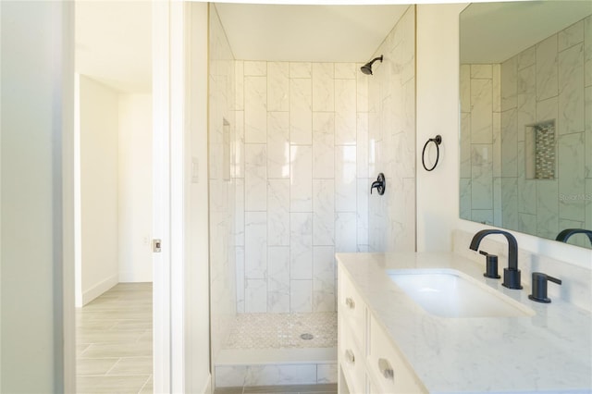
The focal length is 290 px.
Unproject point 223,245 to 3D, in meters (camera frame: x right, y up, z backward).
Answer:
(-0.57, -0.38, -2.27)

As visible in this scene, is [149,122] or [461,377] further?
[149,122]

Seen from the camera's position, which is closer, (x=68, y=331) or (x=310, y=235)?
(x=68, y=331)

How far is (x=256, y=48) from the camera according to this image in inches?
101

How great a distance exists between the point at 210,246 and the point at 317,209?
1282 millimetres

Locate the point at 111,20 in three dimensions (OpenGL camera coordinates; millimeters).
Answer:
(-1339, 1279, -2115)

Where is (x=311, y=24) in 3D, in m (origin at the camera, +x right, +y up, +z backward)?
(0.11, 1.29, -2.18)

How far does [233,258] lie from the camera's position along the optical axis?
273 centimetres

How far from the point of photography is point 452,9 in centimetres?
149

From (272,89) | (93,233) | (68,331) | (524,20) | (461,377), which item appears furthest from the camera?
(93,233)

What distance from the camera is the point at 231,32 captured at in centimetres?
231

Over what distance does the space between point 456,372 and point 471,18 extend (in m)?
1.50

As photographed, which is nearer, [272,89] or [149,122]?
[272,89]

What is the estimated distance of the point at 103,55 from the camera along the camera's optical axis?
8.70 feet

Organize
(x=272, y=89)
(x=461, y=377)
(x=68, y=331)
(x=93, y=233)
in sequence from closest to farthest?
(x=461, y=377)
(x=68, y=331)
(x=272, y=89)
(x=93, y=233)

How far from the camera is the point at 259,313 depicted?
284cm

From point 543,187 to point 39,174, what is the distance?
143 cm

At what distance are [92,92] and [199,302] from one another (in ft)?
9.66

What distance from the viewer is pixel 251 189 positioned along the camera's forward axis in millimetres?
2828

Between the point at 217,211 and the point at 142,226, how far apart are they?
2.23m

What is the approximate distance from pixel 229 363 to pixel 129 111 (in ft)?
10.8

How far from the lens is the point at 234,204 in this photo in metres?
2.77

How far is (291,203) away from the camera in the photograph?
9.39 ft
